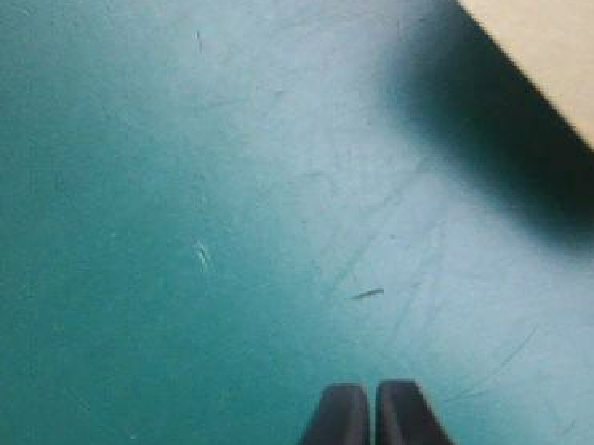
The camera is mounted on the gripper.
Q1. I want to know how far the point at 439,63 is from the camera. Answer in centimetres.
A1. 23.7 centimetres

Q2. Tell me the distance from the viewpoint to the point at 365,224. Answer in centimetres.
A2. 23.0 centimetres

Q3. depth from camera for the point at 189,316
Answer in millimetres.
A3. 234 millimetres

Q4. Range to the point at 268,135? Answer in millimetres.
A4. 241 millimetres

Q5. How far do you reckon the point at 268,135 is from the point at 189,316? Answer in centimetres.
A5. 5.9 centimetres

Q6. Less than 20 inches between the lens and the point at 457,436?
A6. yes

